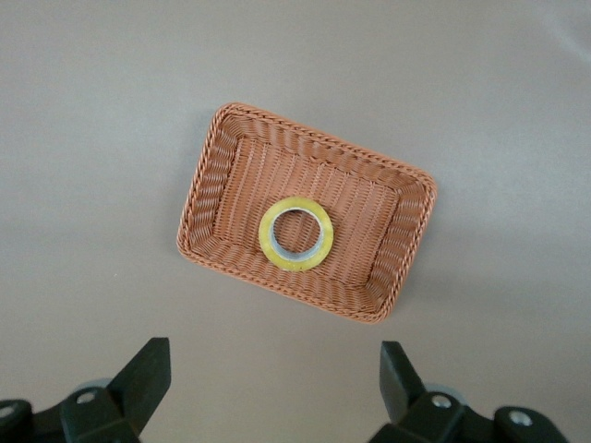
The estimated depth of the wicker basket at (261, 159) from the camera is 23 inches.
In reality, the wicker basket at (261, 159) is 14 inches wide.
